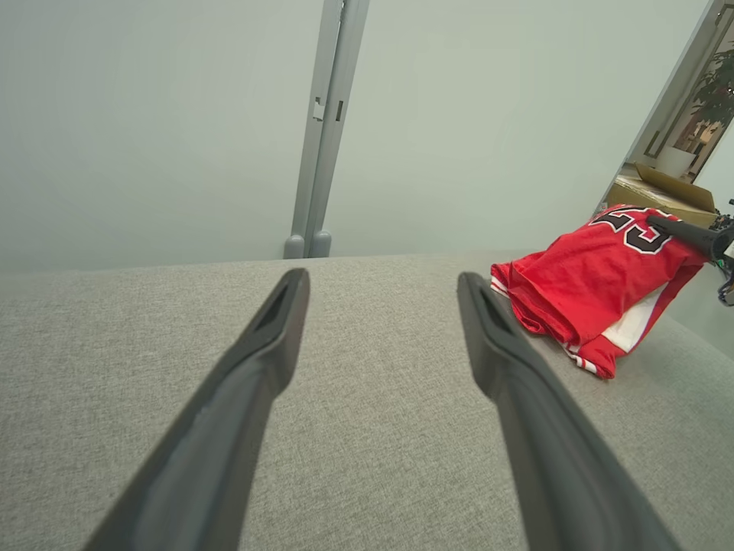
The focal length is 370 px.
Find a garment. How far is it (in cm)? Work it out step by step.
Location: (591, 289)
Edges: (542, 334), (643, 208)
Size in the image = √((643 - 542)² + (334 - 208)²) = 161 px
Physical size ≈ 18.0 cm
Distance from the camera = focal length × physical size / size in the image = 370 × 18.0 / 161 = 41.4 cm
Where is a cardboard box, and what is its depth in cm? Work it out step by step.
Location: (645, 188)
Edges: (614, 181), (713, 205)
Size in the image = √((713 - 614)² + (205 - 181)²) = 102 px
Physical size ≈ 30.6 cm
Distance from the camera = focal length × physical size / size in the image = 370 × 30.6 / 102 = 111.0 cm
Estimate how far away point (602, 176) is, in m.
1.004
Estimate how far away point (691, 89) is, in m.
3.114
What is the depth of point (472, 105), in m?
0.720
